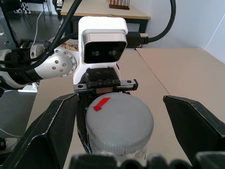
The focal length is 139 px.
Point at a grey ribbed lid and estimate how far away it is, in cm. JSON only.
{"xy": [119, 121], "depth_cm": 9.1}
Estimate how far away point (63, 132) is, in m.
0.072
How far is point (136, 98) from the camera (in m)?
0.111
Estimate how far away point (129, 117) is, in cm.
9.5
